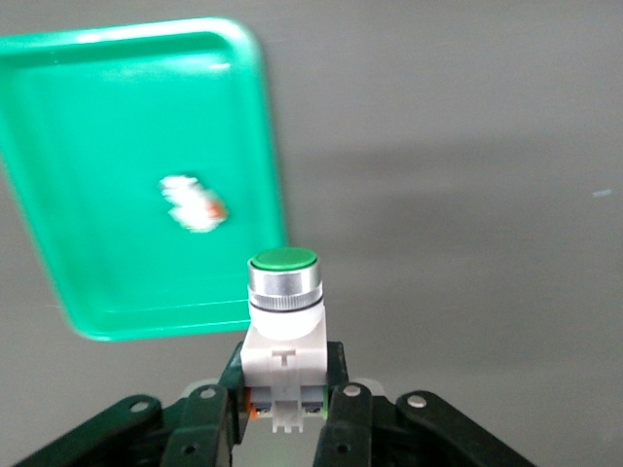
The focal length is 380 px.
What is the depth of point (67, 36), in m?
0.34
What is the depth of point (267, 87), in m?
0.38
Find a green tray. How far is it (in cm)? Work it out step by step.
Pixel: (118, 111)
Endpoints: (126, 25), (156, 336)
Apparent span = √((156 − 126)² + (336 − 25)²) = 312 px
Physical span ≈ 33.7 cm
Depth = focal length × physical span / apparent span = 380 × 33.7 / 312 = 41.0 cm
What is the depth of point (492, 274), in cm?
46.9
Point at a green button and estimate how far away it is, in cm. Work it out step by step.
Pixel: (290, 258)
Endpoints: (251, 259), (316, 259)
Apparent span = 316 − 251 = 65 px
Physical span ≈ 2.5 cm
Depth = focal length × physical span / apparent span = 380 × 2.5 / 65 = 14.6 cm
